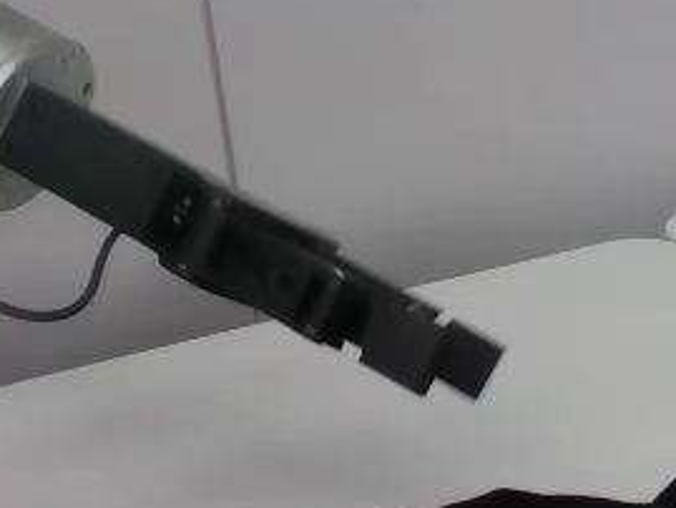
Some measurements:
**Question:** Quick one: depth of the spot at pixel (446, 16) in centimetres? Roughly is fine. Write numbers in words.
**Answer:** Eighty centimetres

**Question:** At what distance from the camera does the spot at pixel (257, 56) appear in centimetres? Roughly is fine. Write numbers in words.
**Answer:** Seventy-eight centimetres

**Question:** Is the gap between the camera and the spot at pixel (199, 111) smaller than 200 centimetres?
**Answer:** Yes

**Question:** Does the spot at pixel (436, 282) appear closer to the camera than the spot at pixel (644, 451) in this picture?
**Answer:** No

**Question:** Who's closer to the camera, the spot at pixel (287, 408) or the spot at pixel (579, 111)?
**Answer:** The spot at pixel (287, 408)

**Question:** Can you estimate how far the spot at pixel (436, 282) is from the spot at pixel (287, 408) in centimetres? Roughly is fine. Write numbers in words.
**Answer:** Twenty centimetres

